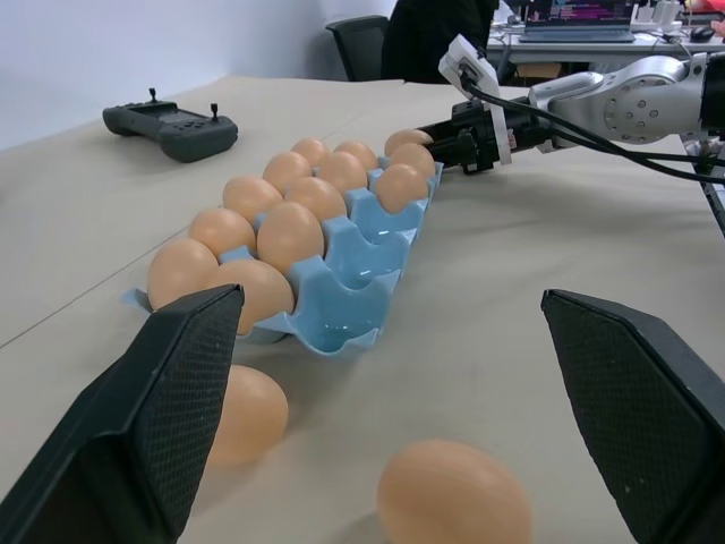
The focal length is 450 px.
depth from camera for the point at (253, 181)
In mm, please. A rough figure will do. 319
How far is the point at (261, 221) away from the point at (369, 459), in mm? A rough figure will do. 168
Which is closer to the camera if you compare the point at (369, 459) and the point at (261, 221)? point at (369, 459)
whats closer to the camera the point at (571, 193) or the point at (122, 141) point at (571, 193)
